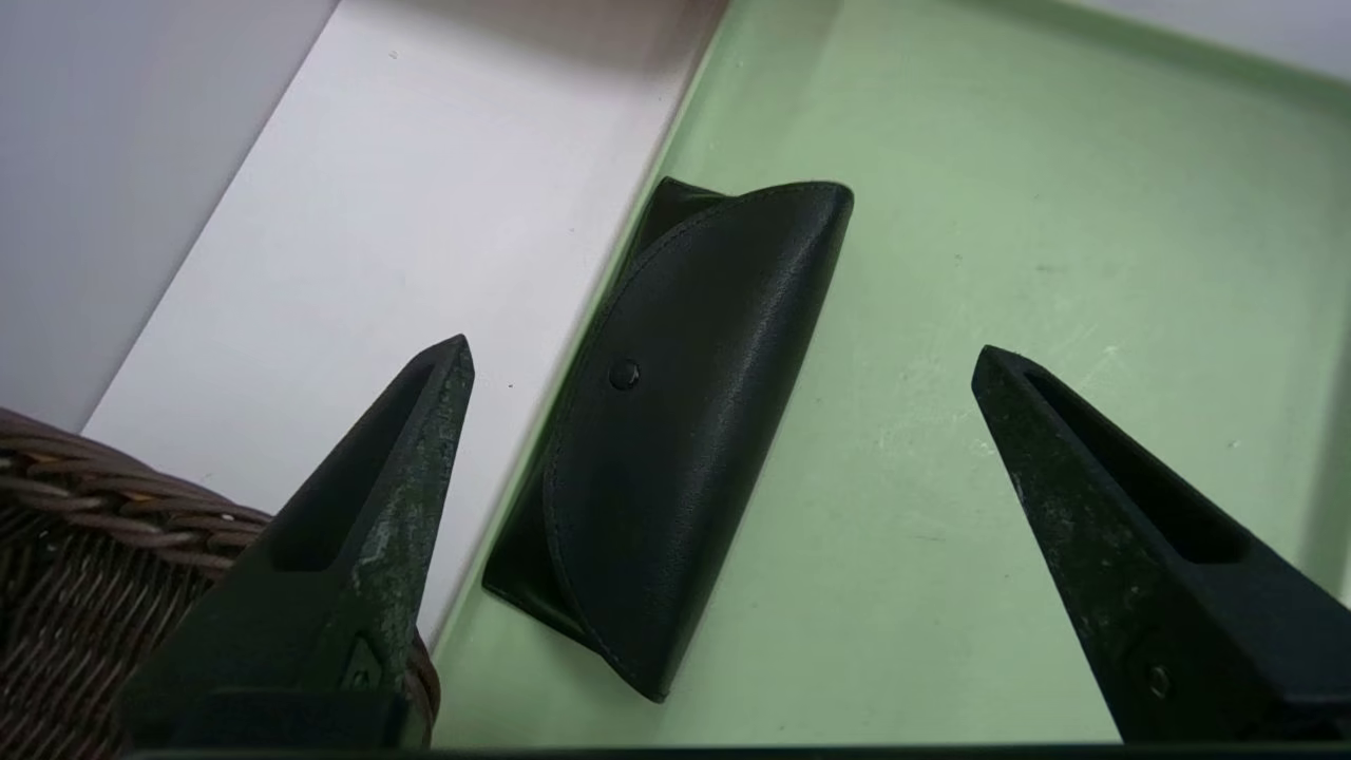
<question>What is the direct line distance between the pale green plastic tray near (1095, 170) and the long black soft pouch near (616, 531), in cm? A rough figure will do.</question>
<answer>Roughly 23 cm in a straight line.</answer>
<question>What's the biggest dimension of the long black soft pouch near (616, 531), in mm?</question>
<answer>Roughly 162 mm at its longest.</answer>
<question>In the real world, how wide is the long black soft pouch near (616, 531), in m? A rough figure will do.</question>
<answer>I'd estimate 0.07 m.</answer>
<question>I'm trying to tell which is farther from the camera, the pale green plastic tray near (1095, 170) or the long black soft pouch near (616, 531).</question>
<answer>The pale green plastic tray lies farther out.</answer>
